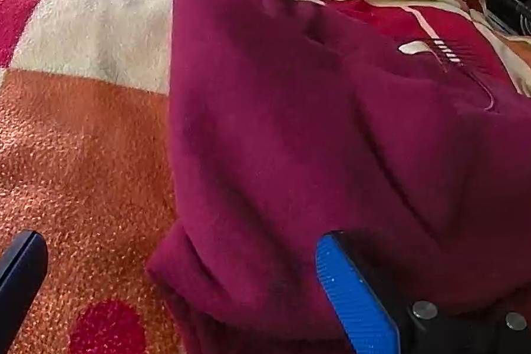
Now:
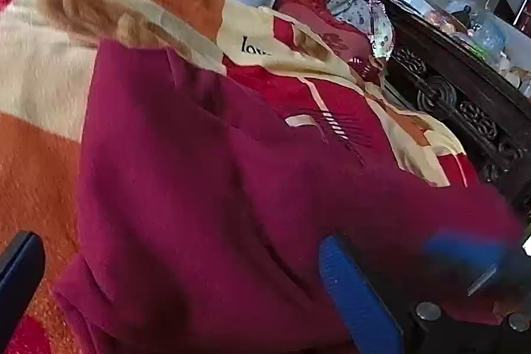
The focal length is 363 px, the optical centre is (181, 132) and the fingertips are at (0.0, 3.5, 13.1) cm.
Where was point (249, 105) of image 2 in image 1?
[360, 32]
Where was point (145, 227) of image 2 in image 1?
[252, 183]
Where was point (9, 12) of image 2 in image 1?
out of view
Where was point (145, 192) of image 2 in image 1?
[248, 137]
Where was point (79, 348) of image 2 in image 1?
[180, 336]
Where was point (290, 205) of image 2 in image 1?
[420, 142]
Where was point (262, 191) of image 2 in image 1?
[388, 127]
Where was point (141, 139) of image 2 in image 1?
[239, 81]
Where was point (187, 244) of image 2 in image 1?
[305, 196]
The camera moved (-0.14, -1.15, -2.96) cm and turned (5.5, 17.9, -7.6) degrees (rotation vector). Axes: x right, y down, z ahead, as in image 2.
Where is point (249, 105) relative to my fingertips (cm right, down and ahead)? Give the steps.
Match in image 1: (360, 32)
Lens distortion: too large to triangulate
Estimated depth ≈ 27.2 cm
Right of the camera = (x - centre x) × depth / focal length = (249 - 181) × 27.2 / 363 = 5.1 cm
Down from the camera = (y - centre y) × depth / focal length = (105 - 132) × 27.2 / 363 = -2.0 cm
From the fingertips = (right, down, depth) - fingertips = (5.1, -2.0, 27.2) - (0.0, 3.5, 13.1) = (5.1, -5.5, 14.1) cm
Would closing now pinch that exact spot? no
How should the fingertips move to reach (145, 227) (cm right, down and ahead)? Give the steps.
Match in image 1: (252, 183)
Lens distortion: too large to triangulate
Estimated depth ≈ 16.0 cm
Right of the camera ≈ -1.7 cm
Down from the camera ≈ 4.3 cm
From the fingertips = (right, down, depth) - fingertips = (-1.7, 4.3, 16.0) - (0.0, 3.5, 13.1) = (-1.7, 0.8, 2.9) cm
Would closing now pinch that exact spot? no
